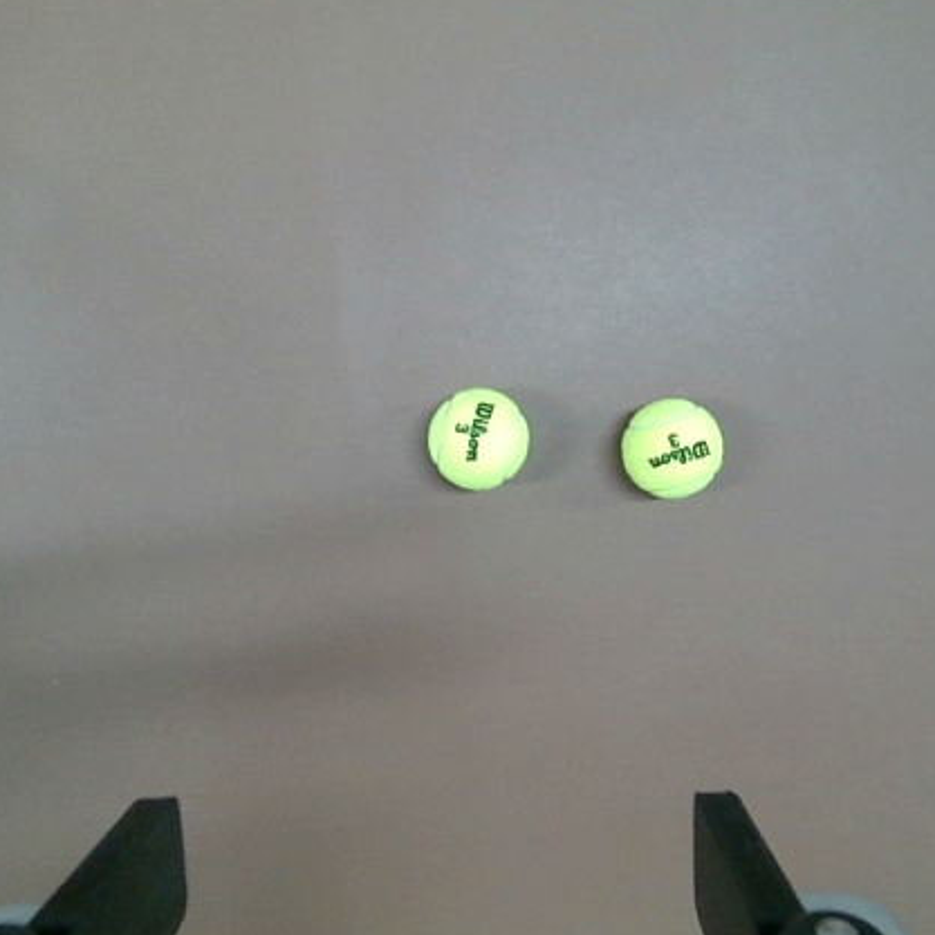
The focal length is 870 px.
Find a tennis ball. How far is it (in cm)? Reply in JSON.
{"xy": [478, 436], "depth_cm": 56.7}
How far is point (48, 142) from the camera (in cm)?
59.4
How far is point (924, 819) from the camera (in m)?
0.68
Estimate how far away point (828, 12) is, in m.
0.59
